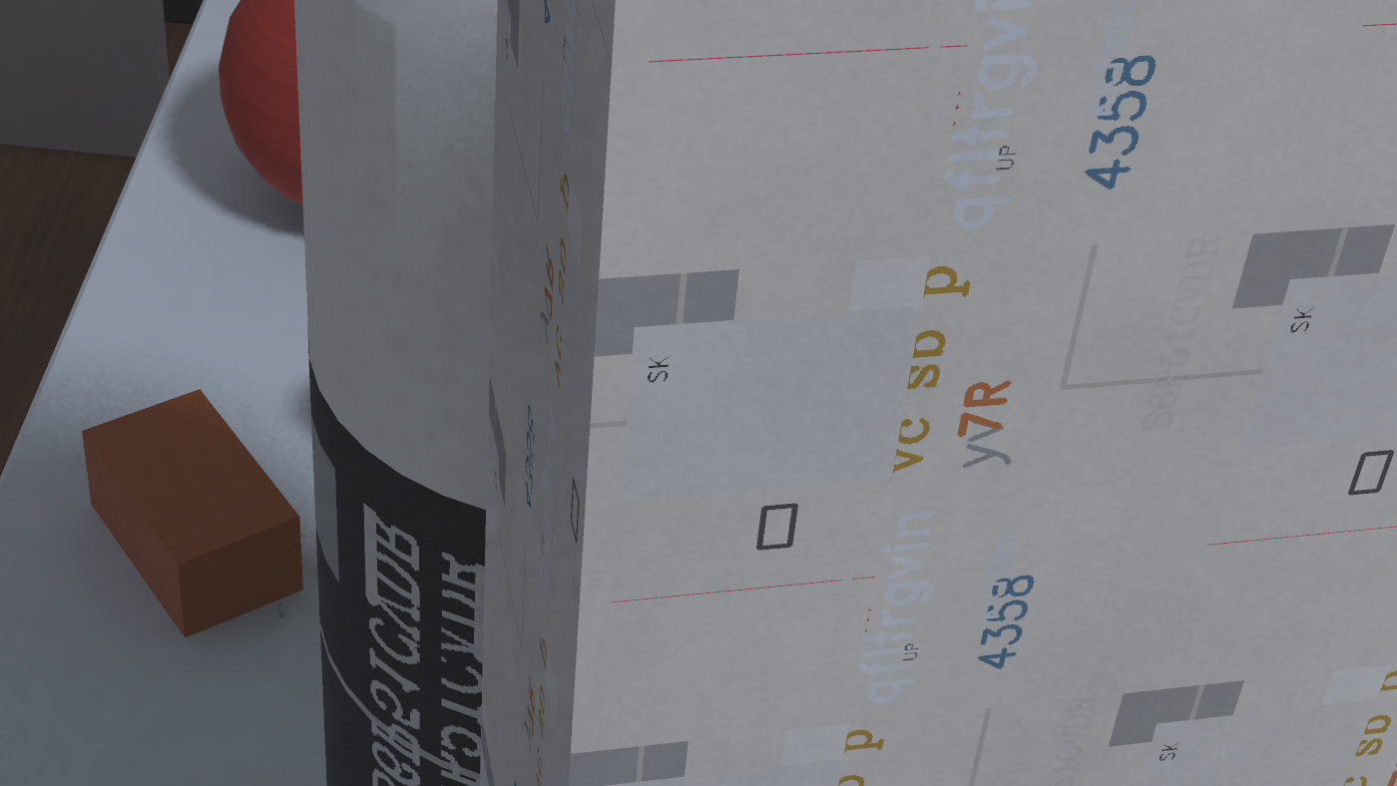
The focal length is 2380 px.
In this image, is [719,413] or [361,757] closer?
[719,413]

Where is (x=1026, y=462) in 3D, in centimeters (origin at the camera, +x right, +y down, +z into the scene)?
(2.9, 0.6, 21.1)

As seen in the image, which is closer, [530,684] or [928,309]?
[928,309]

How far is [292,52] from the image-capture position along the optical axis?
60.5cm

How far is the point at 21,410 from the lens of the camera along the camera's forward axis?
1849 mm

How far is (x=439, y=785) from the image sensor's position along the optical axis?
1.283ft

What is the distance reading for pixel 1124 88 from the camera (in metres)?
0.186

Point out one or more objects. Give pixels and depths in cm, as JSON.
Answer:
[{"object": "block", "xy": [194, 512], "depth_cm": 52.9}]

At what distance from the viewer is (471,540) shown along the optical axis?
35.2 centimetres

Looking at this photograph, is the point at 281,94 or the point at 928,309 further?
the point at 281,94

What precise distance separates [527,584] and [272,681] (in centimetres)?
29.1

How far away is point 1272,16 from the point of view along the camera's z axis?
184mm

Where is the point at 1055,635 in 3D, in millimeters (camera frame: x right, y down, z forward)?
(34, 23, 228)

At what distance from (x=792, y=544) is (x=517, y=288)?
1.69 inches

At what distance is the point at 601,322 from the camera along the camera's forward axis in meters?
0.191

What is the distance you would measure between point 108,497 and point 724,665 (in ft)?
1.159

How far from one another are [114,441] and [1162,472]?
1.223 feet

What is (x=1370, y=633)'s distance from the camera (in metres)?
0.238
